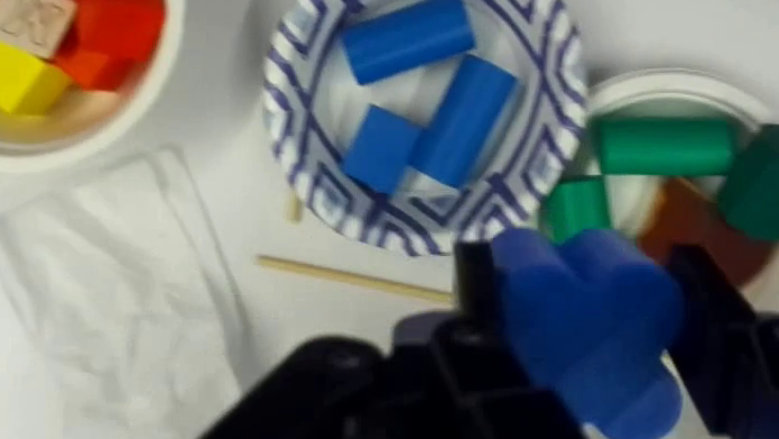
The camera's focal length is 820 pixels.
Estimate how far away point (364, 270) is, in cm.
43.6
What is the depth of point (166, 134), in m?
0.43
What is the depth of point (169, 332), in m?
0.43
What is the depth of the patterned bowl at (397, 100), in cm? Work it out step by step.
True size ≈ 15.3 cm
Edges: (271, 145), (578, 37)
Apparent size = √((578 - 271)² + (145 - 37)²) = 325 px
Distance = focal length · true size / apparent size = 820 · 15.3 / 325 = 38.6 cm
